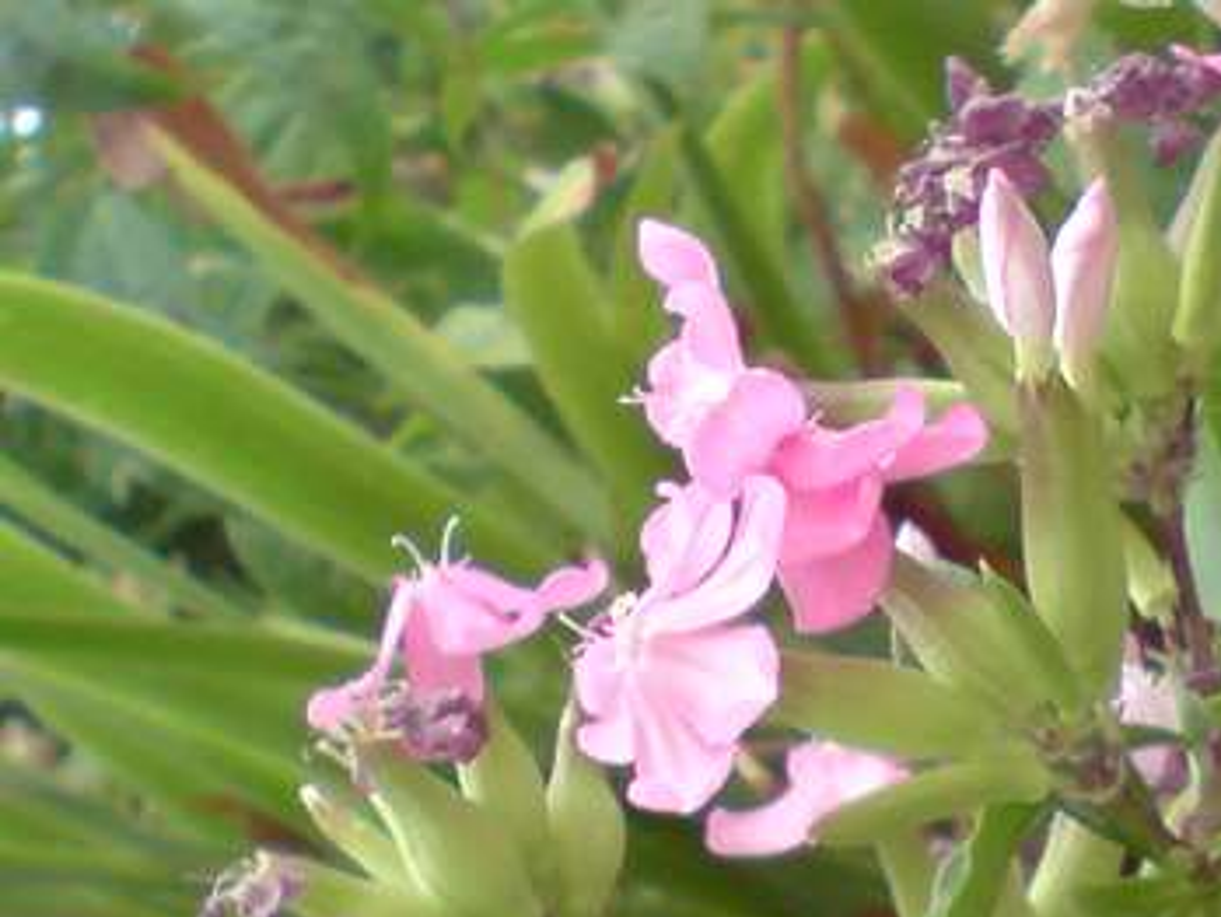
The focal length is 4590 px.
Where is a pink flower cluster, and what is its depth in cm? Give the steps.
Location: (694, 579)
Edges: (435, 754), (911, 390)
Span in the image = √((911 − 435)² + (754 − 390)²) = 599 px
True span ≈ 3.7 cm
Distance = focal length × true span ÷ span in the image = 4590 × 3.7 ÷ 599 = 28.4 cm
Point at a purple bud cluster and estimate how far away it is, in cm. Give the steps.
Location: (1023, 148)
Edges: (893, 215), (1198, 61)
Span in the image = √((1198 − 893)² + (215 − 61)²) = 342 px
True span ≈ 2.2 cm
Distance = focal length × true span ÷ span in the image = 4590 × 2.2 ÷ 342 = 29.5 cm
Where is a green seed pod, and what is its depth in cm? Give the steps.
Location: (1072, 533)
Edges: (1051, 383), (1100, 694)
Span in the image = √((1100 − 1051)² + (694 − 383)²) = 315 px
True span ≈ 2.0 cm
Distance = focal length × true span ÷ span in the image = 4590 × 2.0 ÷ 315 = 29.1 cm
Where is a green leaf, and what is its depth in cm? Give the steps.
Location: (404, 355)
Edges: (159, 145), (603, 523)
Span in the image = √((603 − 159)² + (523 − 145)²) = 583 px
True span ≈ 5.6 cm
Distance = focal length × true span ÷ span in the image = 4590 × 5.6 ÷ 583 = 44.1 cm
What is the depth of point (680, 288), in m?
0.291
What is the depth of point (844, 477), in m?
0.281
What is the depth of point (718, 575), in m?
0.280
